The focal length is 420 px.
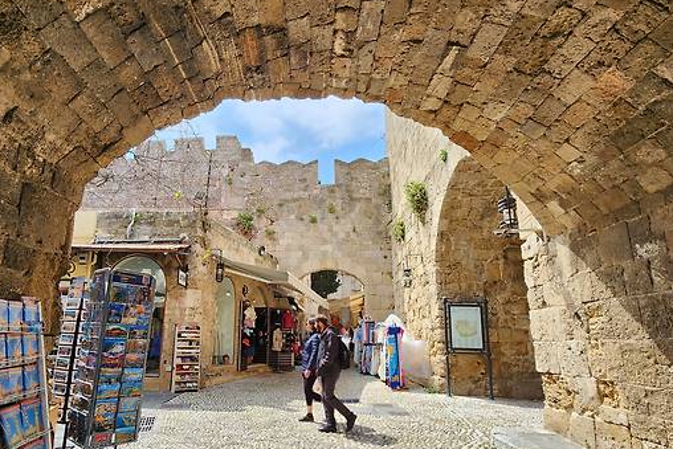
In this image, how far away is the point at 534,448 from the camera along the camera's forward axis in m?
4.26

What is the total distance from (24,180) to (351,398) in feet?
21.7

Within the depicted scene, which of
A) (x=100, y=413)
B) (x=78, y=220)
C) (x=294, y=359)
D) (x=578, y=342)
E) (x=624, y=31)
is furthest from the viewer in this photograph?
(x=294, y=359)

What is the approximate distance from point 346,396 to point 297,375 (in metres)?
4.28

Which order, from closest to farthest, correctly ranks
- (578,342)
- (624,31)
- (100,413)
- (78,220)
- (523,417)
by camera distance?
(624,31) → (100,413) → (578,342) → (523,417) → (78,220)

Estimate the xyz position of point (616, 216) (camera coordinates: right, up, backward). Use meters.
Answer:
(2.41, 0.05, -3.90)

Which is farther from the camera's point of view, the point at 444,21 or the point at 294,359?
the point at 294,359

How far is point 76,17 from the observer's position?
2.05m

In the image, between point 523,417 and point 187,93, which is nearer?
point 187,93

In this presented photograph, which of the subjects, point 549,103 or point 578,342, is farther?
point 578,342

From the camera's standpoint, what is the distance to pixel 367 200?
1613 centimetres

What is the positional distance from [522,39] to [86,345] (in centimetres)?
390

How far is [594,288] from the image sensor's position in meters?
4.23

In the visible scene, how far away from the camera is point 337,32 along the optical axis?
2673 mm

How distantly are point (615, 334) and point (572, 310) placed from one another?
59cm

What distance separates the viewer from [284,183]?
52.8ft

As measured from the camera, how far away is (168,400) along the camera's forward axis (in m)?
6.95

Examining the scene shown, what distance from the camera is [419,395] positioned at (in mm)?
8086

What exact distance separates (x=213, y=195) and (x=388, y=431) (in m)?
12.9

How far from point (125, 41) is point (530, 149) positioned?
3.12 m

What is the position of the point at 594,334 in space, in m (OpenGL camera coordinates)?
(2.45, -1.07, -4.21)

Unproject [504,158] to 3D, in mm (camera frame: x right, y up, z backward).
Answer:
(1449, 569, -3882)

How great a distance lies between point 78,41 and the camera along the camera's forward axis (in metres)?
2.16
